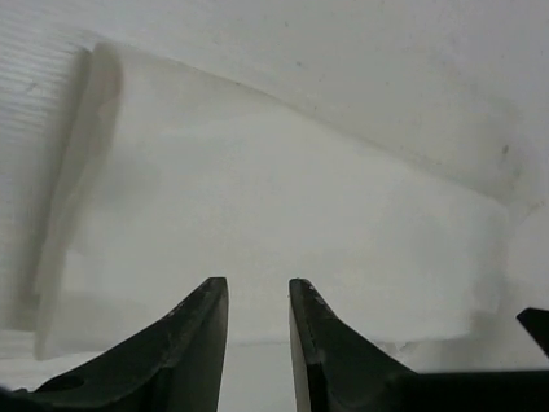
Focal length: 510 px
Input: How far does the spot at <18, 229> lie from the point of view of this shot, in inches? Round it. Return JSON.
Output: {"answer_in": 7}
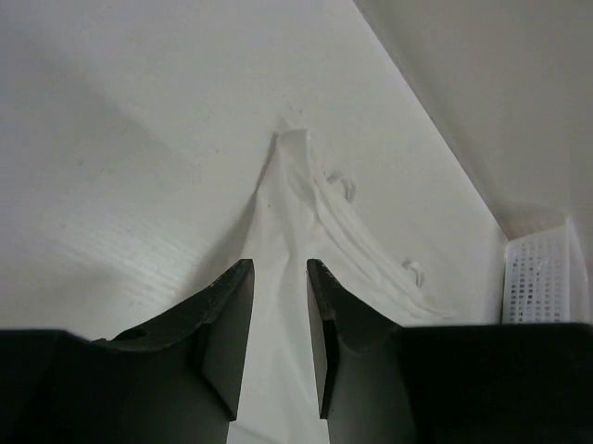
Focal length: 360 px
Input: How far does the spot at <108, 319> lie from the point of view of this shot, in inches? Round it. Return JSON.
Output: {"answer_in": 8}
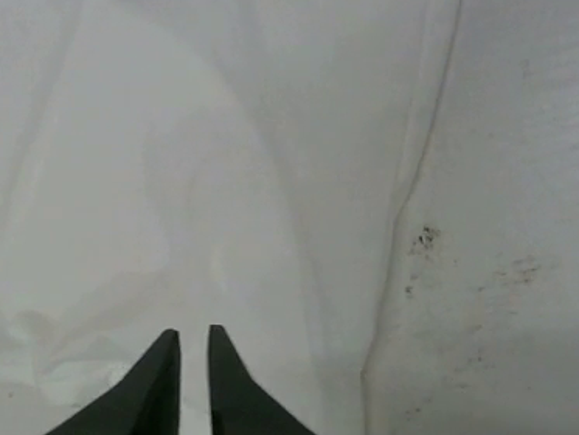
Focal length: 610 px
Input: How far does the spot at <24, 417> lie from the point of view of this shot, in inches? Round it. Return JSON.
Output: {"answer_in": 13}
